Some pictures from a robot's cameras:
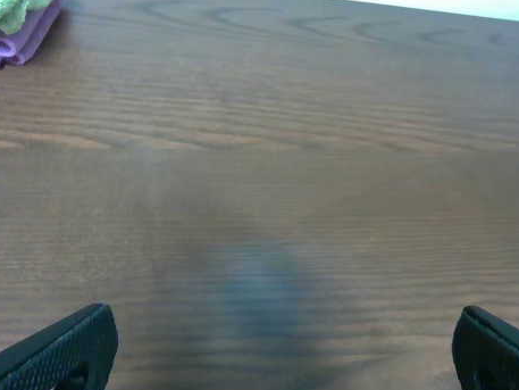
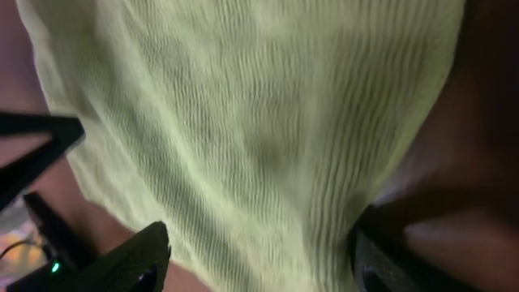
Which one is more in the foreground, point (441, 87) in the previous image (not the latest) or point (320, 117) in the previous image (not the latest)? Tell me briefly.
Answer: Point (320, 117) in the previous image (not the latest), it seems.
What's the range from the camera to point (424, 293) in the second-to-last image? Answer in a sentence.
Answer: It's 25.0 centimeters away.
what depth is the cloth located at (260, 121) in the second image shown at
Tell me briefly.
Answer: 9.9 centimeters, roughly.
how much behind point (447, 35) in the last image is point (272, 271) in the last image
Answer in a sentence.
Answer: Point (272, 271) in the last image is 6.5 centimeters farther back.
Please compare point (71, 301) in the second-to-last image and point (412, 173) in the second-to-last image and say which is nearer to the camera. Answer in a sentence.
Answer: It looks like point (71, 301) in the second-to-last image is nearer.
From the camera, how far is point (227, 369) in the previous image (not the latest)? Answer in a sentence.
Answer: Its depth is about 20.4 centimeters.
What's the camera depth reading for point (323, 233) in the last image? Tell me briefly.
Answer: Depth: 9.6 centimeters.
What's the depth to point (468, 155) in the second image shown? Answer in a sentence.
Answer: I'd estimate 6.6 centimeters.
